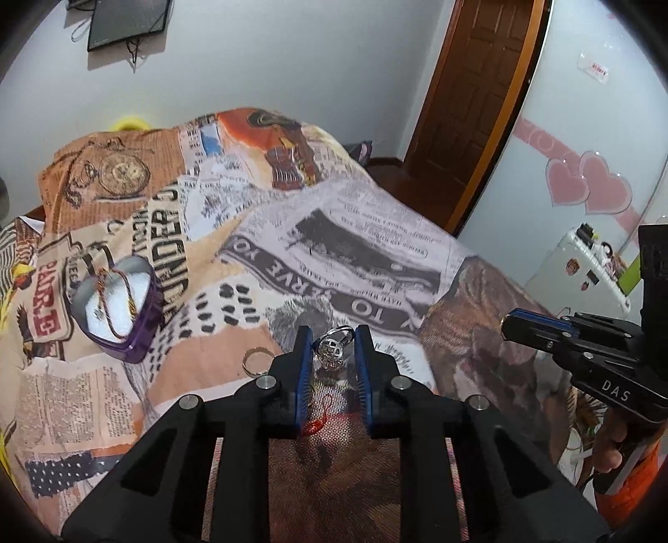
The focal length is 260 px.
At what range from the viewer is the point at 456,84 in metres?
1.37

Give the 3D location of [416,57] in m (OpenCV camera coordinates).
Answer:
(0.618, -1.613, 1.383)

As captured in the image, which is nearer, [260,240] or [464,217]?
[260,240]

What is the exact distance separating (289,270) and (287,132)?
0.51 metres

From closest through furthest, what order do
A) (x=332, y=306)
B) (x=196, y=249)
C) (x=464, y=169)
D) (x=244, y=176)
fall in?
(x=332, y=306) → (x=196, y=249) → (x=244, y=176) → (x=464, y=169)

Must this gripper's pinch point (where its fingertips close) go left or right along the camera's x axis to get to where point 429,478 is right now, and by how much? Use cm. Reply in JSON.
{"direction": "right", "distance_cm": 2.2}

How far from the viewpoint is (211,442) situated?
2.39 inches

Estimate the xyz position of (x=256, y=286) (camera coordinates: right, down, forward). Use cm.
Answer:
(-6.2, 1.4, 19.9)

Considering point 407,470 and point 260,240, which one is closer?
point 407,470

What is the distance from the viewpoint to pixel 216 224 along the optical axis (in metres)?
0.28

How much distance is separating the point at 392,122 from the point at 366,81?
480mm

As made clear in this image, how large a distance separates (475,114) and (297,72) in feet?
4.00

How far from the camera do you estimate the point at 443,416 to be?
64mm

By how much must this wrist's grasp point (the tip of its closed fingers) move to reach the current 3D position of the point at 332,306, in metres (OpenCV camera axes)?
(-0.001, -0.007, 0.062)

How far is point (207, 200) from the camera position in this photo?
31.6cm

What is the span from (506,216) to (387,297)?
1.09 metres

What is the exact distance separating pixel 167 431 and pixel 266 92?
153.2 centimetres

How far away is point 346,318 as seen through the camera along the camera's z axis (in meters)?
0.18

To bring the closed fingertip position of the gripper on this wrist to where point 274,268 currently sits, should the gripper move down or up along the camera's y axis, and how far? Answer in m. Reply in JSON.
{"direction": "up", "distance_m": 0.036}

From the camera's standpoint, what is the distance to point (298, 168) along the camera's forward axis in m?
0.50

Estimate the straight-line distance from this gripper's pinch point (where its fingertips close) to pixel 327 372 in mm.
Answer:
37

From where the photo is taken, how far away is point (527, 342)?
128mm

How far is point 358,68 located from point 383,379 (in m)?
1.81

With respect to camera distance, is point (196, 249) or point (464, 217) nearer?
point (196, 249)

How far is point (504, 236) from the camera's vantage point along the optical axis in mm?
1001

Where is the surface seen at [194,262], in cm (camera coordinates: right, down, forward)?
(-14.9, -0.8, 24.4)

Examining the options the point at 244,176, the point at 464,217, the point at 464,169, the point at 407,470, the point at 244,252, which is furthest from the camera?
the point at 464,169
